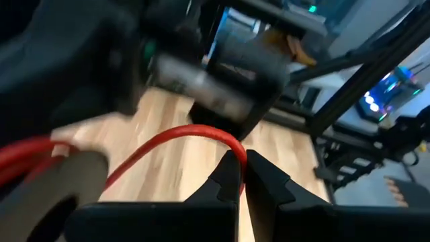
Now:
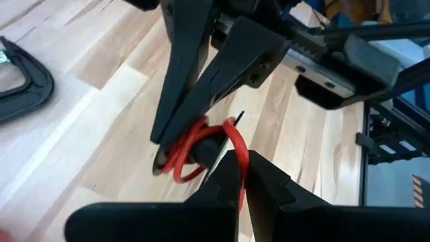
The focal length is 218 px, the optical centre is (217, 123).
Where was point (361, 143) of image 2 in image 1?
[321, 176]
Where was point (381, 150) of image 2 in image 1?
[343, 173]
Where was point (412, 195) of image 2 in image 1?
[392, 197]
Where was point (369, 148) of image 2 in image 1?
[330, 179]
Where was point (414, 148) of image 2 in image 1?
[369, 162]
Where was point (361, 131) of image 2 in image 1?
[316, 165]
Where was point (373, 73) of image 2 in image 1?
moved
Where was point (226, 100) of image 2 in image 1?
[175, 180]
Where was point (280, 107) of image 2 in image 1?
hidden
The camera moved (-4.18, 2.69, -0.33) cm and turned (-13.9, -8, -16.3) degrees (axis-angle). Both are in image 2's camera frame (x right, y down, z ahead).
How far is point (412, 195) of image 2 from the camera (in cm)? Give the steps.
Same point in image 1: (392, 197)
Lens distortion: small
With the camera's turn undone = (392, 197) rotated by (13.9, 8, 16.3) degrees = (408, 199)
Parallax in x = 408 − 412 = -4 px, too small to triangulate
Depth ≈ 163.7 cm
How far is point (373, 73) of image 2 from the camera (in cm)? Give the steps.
Same point in image 1: it moved, so can't triangulate
Depth ≈ 10.8 cm
